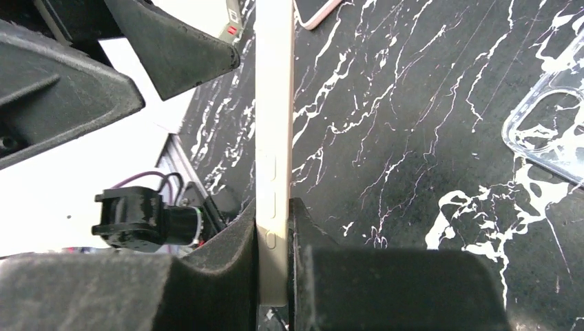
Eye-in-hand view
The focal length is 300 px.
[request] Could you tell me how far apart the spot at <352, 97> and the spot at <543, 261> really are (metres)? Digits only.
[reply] 0.206
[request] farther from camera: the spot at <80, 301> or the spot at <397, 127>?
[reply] spot at <397, 127>
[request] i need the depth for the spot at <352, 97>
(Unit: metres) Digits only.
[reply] 0.311
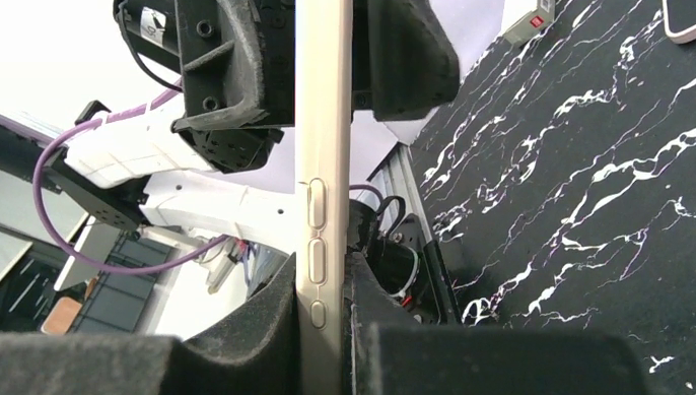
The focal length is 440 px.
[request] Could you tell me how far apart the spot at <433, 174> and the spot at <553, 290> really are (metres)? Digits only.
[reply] 0.294
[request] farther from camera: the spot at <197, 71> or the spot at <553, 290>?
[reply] spot at <553, 290>
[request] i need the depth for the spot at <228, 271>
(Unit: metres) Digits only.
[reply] 1.428
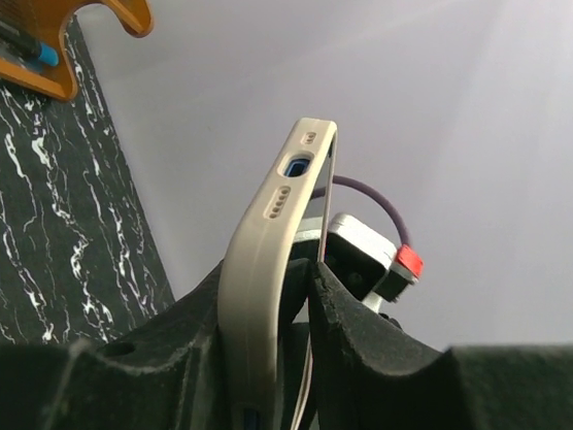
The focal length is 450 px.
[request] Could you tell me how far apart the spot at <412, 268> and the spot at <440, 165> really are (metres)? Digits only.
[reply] 0.531
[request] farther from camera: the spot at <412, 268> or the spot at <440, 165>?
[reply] spot at <440, 165>
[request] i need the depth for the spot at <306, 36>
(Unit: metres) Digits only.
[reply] 0.772
